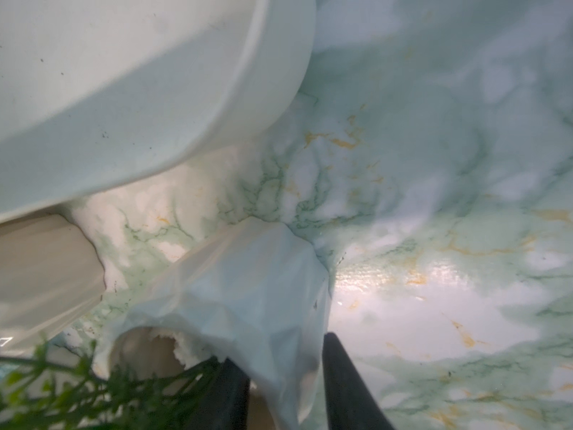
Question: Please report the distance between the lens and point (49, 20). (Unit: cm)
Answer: 13.9 centimetres

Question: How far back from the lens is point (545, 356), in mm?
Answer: 127 millimetres

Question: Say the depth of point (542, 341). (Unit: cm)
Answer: 12.5 centimetres

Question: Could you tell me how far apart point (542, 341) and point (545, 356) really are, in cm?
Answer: 0.9 centimetres

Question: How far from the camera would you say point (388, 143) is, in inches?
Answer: 4.6 inches

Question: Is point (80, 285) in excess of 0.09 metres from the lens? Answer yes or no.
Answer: Yes

